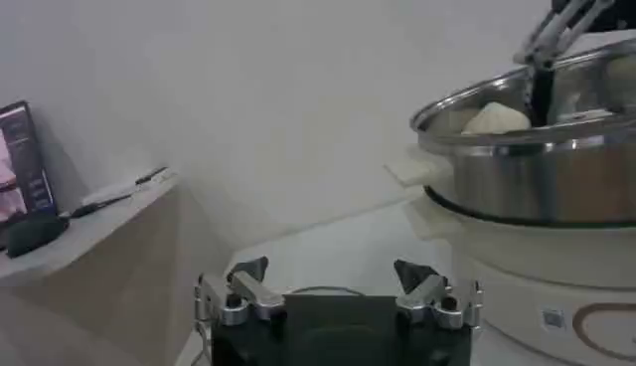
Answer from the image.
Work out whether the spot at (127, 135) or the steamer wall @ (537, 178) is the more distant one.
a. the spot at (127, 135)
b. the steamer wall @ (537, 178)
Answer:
a
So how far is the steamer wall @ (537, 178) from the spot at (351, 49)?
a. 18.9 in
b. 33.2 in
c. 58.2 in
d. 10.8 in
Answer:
a
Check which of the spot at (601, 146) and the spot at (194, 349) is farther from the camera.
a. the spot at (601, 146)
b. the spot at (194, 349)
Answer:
b
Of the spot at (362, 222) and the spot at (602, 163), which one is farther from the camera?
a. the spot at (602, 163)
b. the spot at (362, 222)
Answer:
b
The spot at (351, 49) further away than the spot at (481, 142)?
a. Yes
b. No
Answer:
a
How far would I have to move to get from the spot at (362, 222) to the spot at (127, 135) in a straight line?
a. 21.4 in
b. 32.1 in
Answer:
a
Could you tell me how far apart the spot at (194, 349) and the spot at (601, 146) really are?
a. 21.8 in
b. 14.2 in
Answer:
a
